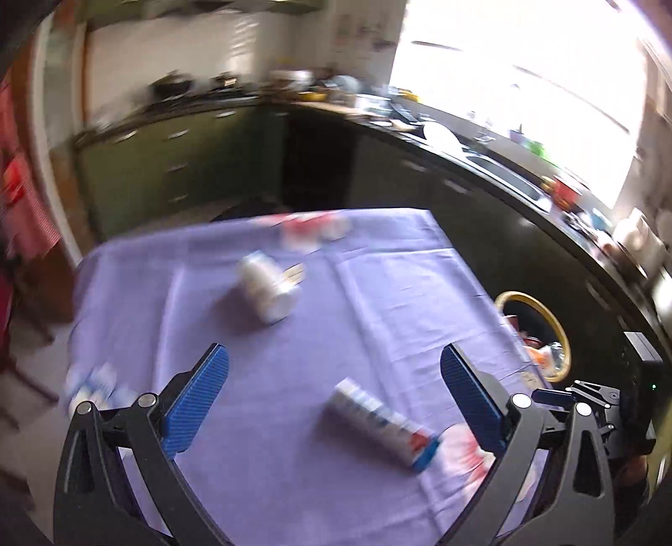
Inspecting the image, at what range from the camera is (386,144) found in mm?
912

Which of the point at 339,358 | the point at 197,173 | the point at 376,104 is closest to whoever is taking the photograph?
the point at 339,358

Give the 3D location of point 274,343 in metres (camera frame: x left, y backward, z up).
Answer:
(0.066, -0.277, -0.076)

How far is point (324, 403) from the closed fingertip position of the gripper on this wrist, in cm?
14.0

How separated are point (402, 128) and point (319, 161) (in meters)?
0.495

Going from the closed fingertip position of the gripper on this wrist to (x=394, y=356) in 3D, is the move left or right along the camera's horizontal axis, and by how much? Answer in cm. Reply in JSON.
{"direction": "right", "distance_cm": 7.1}

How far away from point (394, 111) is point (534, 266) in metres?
0.920

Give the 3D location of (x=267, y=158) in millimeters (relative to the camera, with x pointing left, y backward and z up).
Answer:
(469, -1649, 823)

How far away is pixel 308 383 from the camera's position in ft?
0.819

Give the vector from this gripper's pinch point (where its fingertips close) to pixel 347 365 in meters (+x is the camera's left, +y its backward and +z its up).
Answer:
(-0.016, -0.141, -0.064)

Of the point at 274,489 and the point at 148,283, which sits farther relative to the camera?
the point at 148,283

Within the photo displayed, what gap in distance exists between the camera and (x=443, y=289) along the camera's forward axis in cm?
38.5

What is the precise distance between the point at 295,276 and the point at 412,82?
159.6 centimetres

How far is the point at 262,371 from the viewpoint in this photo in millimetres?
251

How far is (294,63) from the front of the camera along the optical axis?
1632 millimetres

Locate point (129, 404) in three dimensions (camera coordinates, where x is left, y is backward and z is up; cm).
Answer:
(21.5, -18.1, -13.5)

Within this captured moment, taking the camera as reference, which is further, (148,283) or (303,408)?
(148,283)

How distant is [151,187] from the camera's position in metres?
1.283

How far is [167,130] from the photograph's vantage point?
113.0 cm

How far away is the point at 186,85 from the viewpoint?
114.7cm

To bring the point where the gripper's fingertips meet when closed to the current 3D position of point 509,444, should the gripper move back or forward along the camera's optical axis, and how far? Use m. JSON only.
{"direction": "back", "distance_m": 0.084}

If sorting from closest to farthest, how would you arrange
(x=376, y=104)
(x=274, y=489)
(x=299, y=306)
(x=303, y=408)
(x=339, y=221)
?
(x=274, y=489), (x=303, y=408), (x=299, y=306), (x=339, y=221), (x=376, y=104)

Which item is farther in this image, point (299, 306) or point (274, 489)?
point (299, 306)

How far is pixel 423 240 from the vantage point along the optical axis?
0.457 meters

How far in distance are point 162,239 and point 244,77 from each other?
2041mm

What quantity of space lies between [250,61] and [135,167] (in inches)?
50.00

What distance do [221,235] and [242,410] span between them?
265 millimetres
